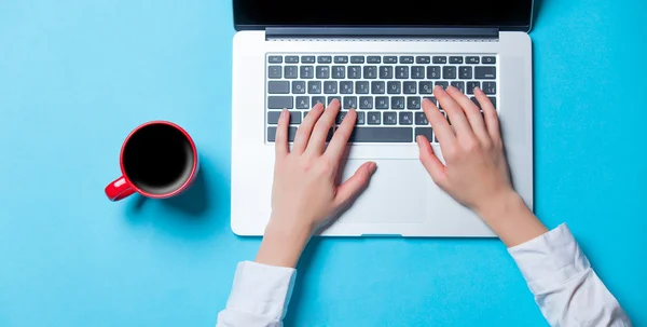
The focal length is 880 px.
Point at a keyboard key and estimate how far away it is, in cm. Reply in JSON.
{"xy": [381, 134], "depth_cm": 102.9}
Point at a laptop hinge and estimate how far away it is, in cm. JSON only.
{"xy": [380, 31], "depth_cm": 104.4}
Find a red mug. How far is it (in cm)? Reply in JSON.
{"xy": [155, 162], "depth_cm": 101.6}
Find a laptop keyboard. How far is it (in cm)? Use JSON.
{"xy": [371, 89], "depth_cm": 103.5}
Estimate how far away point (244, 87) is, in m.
1.038
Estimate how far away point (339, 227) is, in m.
1.033
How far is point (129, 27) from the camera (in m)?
1.076
